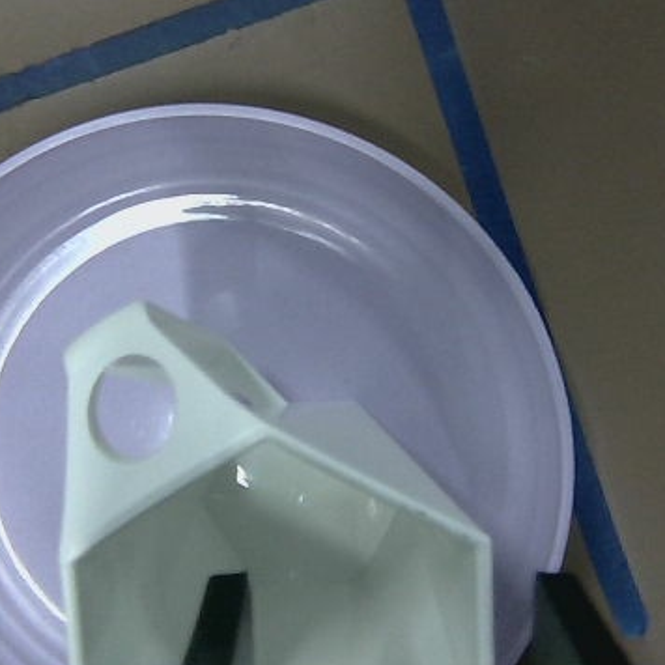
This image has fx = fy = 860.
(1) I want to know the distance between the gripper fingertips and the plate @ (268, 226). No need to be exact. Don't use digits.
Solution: twelve centimetres
